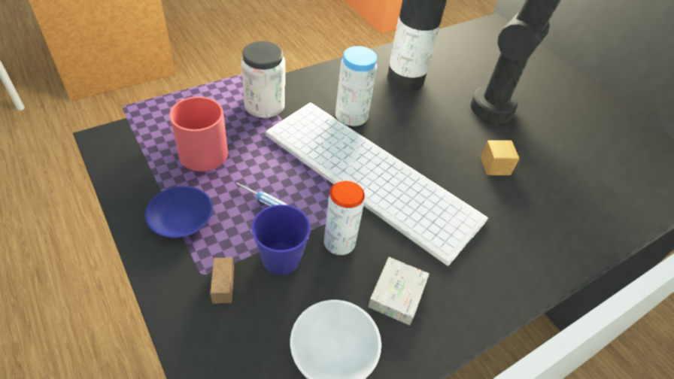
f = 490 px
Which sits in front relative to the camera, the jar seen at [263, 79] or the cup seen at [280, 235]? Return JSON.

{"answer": "cup"}

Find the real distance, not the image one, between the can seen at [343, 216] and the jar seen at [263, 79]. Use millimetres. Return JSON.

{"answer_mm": 356}

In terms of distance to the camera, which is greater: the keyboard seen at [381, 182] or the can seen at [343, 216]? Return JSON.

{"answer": "keyboard"}

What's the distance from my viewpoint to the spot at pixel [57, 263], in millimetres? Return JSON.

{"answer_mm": 1610}

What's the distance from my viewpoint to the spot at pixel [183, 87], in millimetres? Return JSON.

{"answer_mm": 2248}

